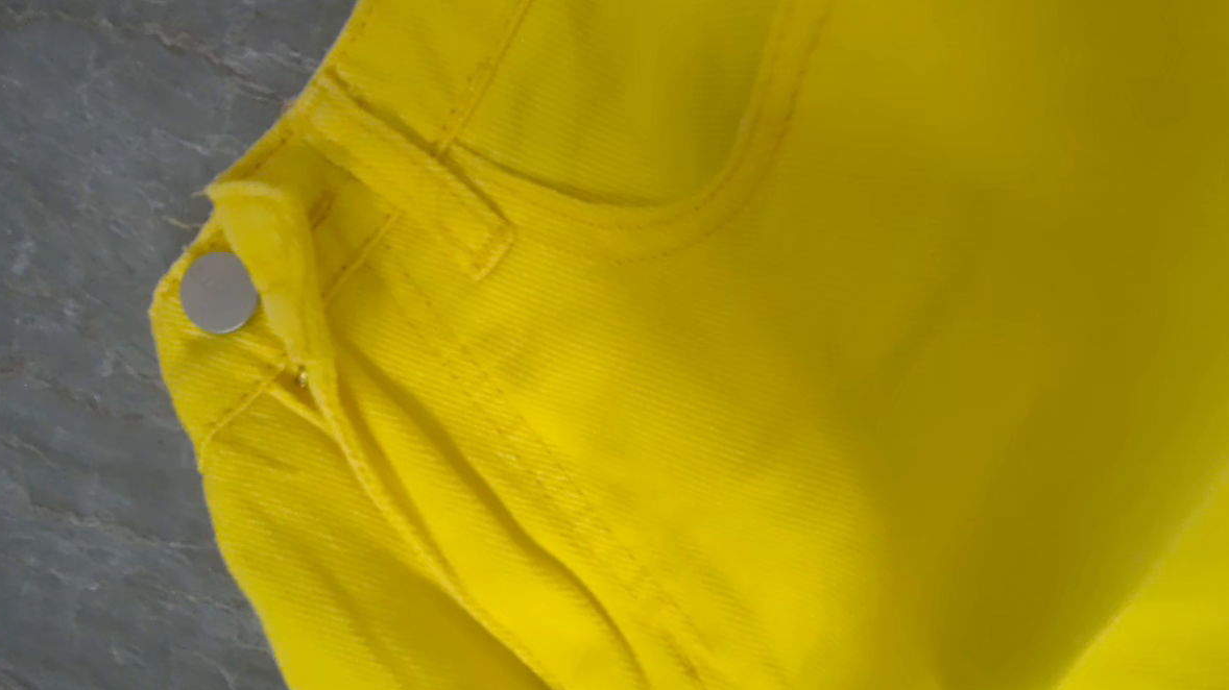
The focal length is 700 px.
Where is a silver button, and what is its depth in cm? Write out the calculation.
Pixel: (218, 293)
Edge pixels: (199, 258), (235, 329)
Span in pixels = √((235 − 199)² + (329 − 258)²) = 80 px
Physical span ≈ 1.6 cm
Depth = focal length × physical span / span in pixels = 700 × 1.6 / 80 = 14.0 cm
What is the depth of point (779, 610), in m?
0.155
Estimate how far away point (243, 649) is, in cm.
19.3
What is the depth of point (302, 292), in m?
0.145
